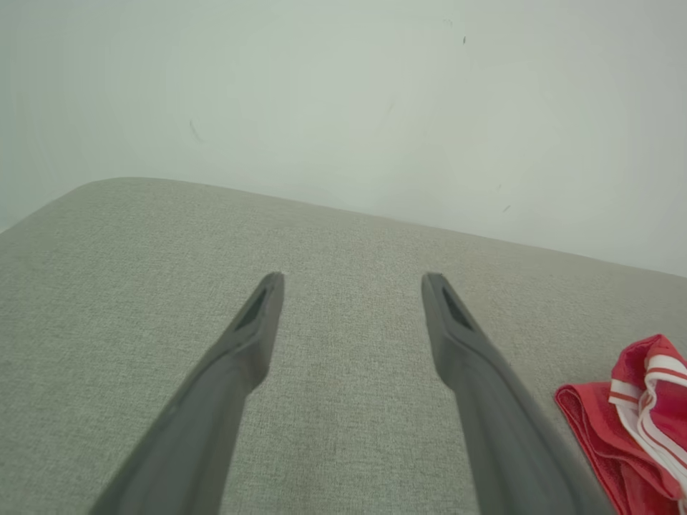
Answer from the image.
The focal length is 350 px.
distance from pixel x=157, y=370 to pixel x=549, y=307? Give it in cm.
Roughly 34.9 centimetres
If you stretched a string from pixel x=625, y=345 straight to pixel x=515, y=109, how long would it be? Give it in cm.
Roughly 39.8 centimetres
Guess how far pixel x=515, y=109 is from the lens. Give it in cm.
Roughly 55.7 centimetres
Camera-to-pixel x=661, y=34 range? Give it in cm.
Roughly 50.0 centimetres
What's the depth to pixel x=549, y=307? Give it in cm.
Roughly 35.2 centimetres
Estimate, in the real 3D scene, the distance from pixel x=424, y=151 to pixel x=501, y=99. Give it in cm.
Roughly 14.2 centimetres
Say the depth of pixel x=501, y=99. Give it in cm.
Roughly 54.9 centimetres
